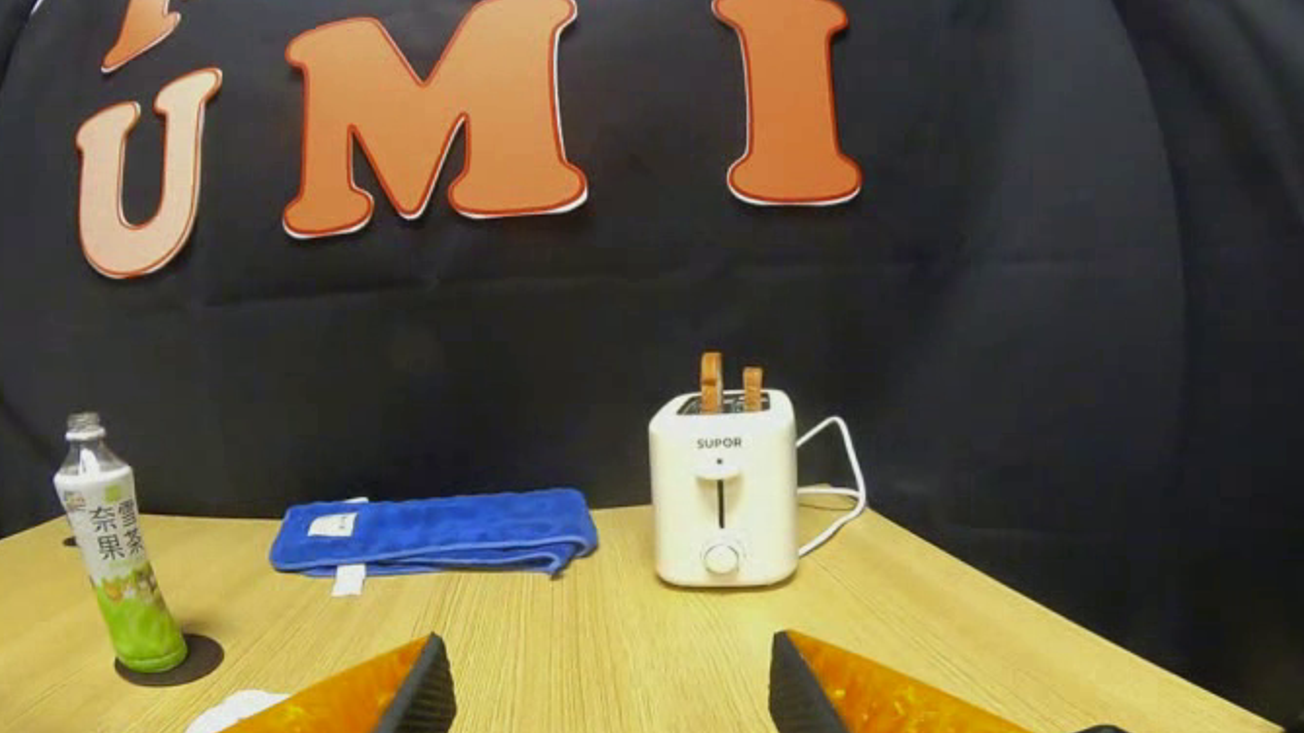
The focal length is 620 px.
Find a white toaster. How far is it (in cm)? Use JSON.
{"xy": [722, 457], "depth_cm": 47.1}
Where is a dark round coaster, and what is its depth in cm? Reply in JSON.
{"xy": [201, 655], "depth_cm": 35.3}
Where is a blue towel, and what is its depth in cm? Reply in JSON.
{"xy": [488, 529], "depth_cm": 63.1}
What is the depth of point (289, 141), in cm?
65.1
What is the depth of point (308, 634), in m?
0.419
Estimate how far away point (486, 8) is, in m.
0.627
